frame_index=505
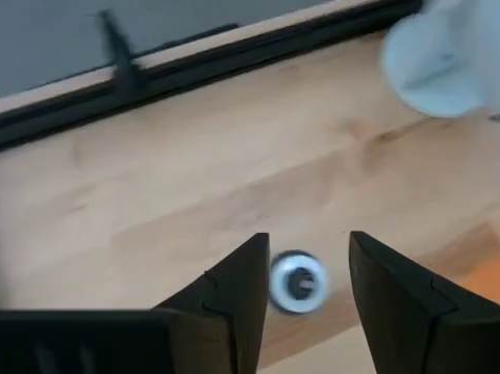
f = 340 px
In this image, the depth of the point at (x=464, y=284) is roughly 24.6 cm.
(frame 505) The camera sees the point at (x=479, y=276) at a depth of 24.7 cm.
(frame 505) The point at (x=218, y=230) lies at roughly 26.1 cm from the camera.
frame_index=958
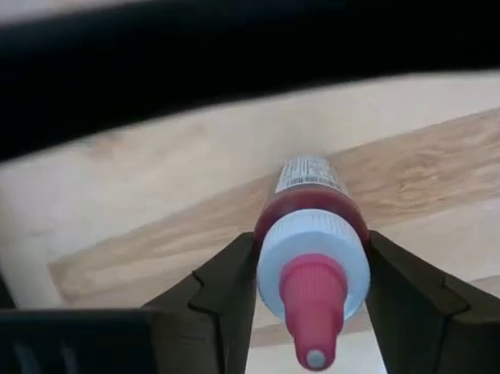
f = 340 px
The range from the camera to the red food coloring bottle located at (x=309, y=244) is 7.8 cm.
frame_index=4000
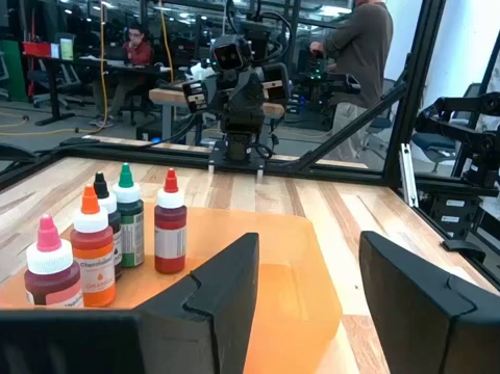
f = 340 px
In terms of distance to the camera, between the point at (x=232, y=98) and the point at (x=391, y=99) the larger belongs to the point at (x=391, y=99).
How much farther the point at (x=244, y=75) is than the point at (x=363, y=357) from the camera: 26.1 cm.
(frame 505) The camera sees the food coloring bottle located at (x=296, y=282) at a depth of 16.1 cm.
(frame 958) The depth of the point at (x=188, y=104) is 18.7 cm.
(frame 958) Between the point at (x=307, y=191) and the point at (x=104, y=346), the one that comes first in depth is the point at (x=104, y=346).
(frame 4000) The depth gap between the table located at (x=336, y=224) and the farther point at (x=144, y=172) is 15.0 cm.
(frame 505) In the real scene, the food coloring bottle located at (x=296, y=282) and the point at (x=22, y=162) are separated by 24.1 cm, point to point.
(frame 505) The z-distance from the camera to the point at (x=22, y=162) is 27.9 cm.
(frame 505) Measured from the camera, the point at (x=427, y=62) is 27.8 cm away.
